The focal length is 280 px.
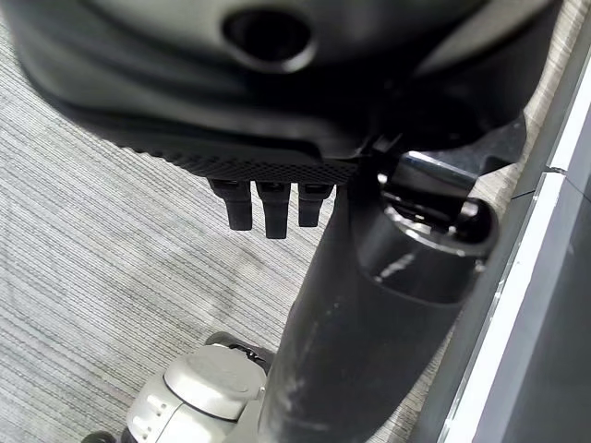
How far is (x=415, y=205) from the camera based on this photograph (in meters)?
0.069

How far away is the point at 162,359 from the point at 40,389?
19.3 cm

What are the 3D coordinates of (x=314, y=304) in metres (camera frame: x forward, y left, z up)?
(0.085, -0.002, -0.022)

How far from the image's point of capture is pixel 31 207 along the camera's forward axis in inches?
19.60

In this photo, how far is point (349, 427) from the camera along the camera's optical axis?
92 millimetres

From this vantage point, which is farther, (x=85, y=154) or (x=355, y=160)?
(x=85, y=154)

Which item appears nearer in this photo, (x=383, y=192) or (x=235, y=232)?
(x=383, y=192)

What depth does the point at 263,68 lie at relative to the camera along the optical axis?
4.9 centimetres

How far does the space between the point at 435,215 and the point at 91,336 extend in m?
0.627

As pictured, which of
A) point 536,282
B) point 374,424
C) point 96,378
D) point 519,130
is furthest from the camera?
point 536,282

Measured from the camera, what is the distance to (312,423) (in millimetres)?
95

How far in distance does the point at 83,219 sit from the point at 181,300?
0.230 m

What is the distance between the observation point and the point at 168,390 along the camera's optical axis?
0.236 meters

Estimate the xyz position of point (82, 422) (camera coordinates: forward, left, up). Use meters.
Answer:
(0.481, 0.389, -0.329)

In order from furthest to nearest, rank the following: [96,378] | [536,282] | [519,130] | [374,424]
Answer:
[536,282] > [96,378] > [374,424] > [519,130]

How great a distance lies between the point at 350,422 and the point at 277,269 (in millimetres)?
514

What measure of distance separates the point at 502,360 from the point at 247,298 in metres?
0.499

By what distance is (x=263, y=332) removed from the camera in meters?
0.576

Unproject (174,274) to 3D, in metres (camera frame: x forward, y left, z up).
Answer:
(0.545, 0.260, -0.082)

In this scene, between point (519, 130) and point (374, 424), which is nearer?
point (519, 130)

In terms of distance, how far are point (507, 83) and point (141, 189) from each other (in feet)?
2.019

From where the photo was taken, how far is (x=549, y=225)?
58.9 centimetres

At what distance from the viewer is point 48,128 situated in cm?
51.8
